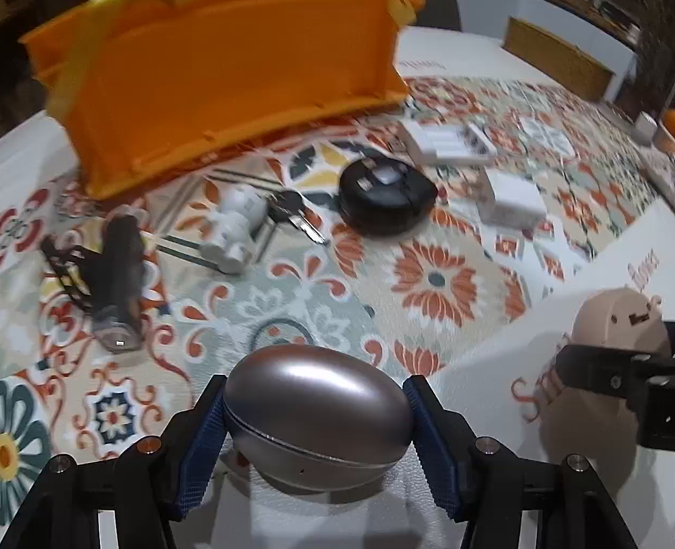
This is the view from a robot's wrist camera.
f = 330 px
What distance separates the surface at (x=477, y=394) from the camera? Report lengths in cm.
That's 14.3 centimetres.
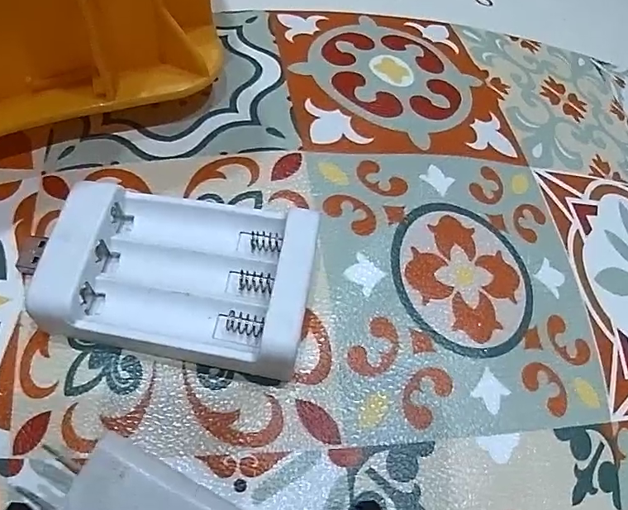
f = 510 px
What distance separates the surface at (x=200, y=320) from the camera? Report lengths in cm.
That's 13.2 centimetres.
